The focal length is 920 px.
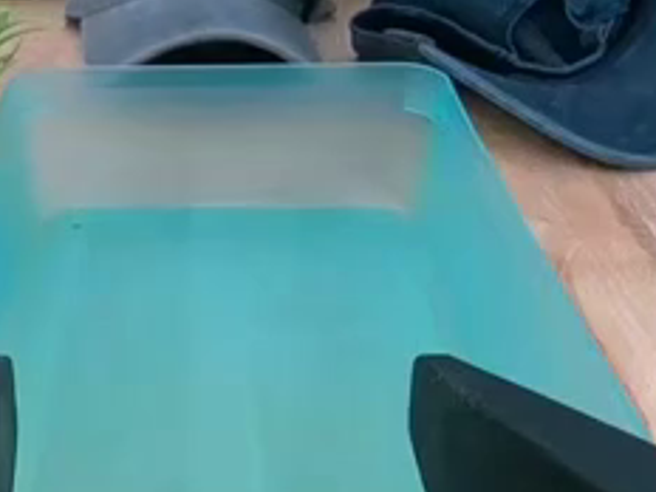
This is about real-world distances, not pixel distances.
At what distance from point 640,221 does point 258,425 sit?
0.709 ft

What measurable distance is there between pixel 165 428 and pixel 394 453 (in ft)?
0.242

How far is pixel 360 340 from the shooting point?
353mm

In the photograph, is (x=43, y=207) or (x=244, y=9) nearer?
(x=43, y=207)

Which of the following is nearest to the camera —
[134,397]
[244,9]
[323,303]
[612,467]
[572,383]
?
[612,467]

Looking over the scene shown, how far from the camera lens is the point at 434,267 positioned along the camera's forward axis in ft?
1.292

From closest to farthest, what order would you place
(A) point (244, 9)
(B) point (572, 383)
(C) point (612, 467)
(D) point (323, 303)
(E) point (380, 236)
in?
(C) point (612, 467) → (B) point (572, 383) → (D) point (323, 303) → (E) point (380, 236) → (A) point (244, 9)

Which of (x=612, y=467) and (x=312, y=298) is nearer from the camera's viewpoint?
(x=612, y=467)

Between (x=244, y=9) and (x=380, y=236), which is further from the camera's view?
(x=244, y=9)

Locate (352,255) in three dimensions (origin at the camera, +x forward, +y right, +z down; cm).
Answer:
(40.2, 0.8, 0.4)

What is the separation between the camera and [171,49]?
18.63 inches

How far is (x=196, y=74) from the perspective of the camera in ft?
1.299

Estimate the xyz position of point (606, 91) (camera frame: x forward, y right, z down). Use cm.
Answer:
(53.1, 14.4, -8.3)

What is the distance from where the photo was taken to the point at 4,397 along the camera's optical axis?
9.2 centimetres

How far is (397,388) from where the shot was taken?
33.1 centimetres

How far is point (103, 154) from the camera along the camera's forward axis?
0.409m

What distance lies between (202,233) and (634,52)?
27.6 centimetres

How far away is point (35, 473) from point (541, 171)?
29.7 cm

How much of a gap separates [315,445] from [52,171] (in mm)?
190

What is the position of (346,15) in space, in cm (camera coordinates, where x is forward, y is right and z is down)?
(67.4, 1.0, -16.6)

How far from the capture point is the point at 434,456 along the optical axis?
4.11 inches

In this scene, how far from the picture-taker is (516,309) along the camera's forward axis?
0.299 m

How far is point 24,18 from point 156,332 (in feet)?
1.301
